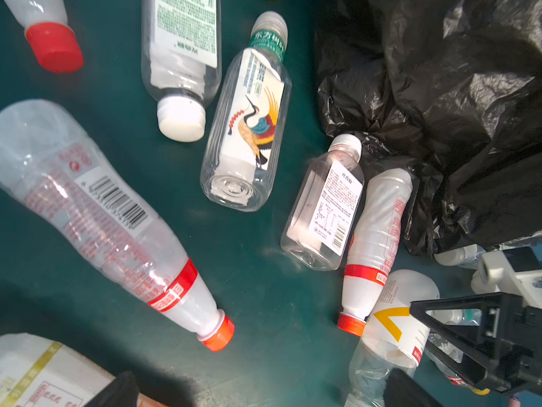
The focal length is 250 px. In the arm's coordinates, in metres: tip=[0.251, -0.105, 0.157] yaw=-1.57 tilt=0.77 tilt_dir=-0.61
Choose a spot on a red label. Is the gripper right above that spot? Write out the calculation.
Red label: at (165, 302)
Going straight down, the gripper lands at: (184, 322)
Error right in the picture ≈ -0.017 m
Error up in the picture ≈ 0.017 m
Picture right, in the arm's axes = (cos(yaw), sin(yaw)) = (cos(-1.57), sin(-1.57)) = (0.001, -1.000)
Picture up, in the arm's axes = (-sin(yaw), cos(yaw)) = (1.000, 0.001)
Move = error right × picture right + error up × picture up = -0.017 × (0.001, -1.000) + 0.017 × (1.000, 0.001) = (0.017, 0.017) m
Goal = tip + move = (0.251, -0.105) + (0.017, 0.017) = (0.268, -0.088) m
Length of the move = √(0.017² + 0.017²) = 0.024 m
Lined up (within 0.02 m)? 0.024 ≥ 0.02, so no
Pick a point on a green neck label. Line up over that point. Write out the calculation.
Green neck label: at (266, 39)
Going straight down, the gripper lands at: (184, 322)
Error right in the picture ≈ 0.064 m
Error up in the picture ≈ 0.252 m
Picture right, in the arm's axes = (cos(yaw), sin(yaw)) = (cos(-1.57), sin(-1.57)) = (0.001, -1.000)
Picture up, in the arm's axes = (-sin(yaw), cos(yaw)) = (1.000, 0.001)
Move = error right × picture right + error up × picture up = 0.064 × (0.001, -1.000) + 0.252 × (1.000, 0.001) = (0.252, -0.064) m
Goal = tip + move = (0.251, -0.105) + (0.252, -0.064) = (0.503, -0.169) m
Length of the move = √(0.252² + (-0.064)²) = 0.260 m
Lined up already (within 0.02 m)? 0.260 ≥ 0.02, so no
